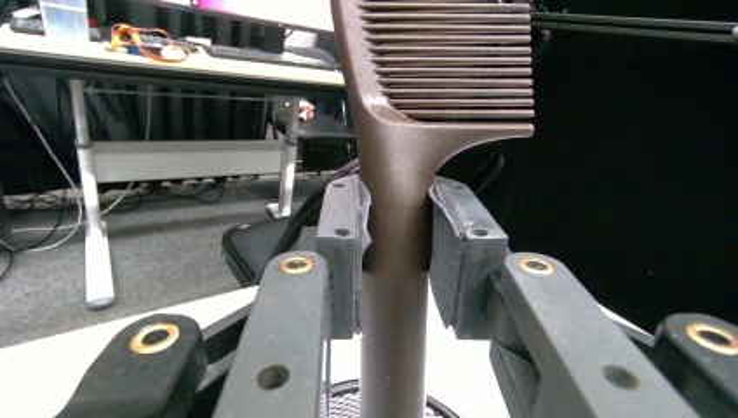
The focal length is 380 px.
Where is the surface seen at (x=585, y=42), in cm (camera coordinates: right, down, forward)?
(59.4, -45.0, 101.5)

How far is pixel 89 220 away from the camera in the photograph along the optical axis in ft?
4.330

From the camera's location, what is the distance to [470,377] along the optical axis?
0.311 m

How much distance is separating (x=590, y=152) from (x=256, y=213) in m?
1.438

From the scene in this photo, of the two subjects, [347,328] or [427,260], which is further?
[427,260]

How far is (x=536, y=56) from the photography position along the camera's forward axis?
111.7 cm

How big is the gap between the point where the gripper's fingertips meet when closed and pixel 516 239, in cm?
122.9

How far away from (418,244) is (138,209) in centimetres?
187.5

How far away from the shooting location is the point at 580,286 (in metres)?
0.068

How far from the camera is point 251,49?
4.607ft

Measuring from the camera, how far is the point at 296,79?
3.283 feet

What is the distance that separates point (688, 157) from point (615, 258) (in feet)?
0.967

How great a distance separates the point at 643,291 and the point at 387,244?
3.610 feet

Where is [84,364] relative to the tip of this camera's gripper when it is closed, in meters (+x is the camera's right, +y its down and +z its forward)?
(-0.221, 0.110, 0.166)

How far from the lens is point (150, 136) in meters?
1.594

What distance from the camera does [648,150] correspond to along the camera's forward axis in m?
0.910

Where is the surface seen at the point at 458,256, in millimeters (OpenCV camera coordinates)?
(20, 10, 81)

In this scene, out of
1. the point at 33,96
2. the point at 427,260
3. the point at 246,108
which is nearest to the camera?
the point at 427,260

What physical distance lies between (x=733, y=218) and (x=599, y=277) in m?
0.319

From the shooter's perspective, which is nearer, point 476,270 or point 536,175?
point 476,270

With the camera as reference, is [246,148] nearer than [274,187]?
Yes

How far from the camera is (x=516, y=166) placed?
4.009 feet

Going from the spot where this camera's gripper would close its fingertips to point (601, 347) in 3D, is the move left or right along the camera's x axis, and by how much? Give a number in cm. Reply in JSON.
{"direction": "right", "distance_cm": 2.3}

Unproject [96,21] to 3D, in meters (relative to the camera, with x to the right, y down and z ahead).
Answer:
(-0.937, -0.646, 1.292)

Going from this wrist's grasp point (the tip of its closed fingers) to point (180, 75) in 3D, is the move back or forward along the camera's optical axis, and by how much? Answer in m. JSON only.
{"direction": "forward", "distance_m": 0.693}

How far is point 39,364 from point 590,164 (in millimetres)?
1158

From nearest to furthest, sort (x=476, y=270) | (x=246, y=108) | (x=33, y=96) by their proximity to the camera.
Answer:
1. (x=476, y=270)
2. (x=33, y=96)
3. (x=246, y=108)
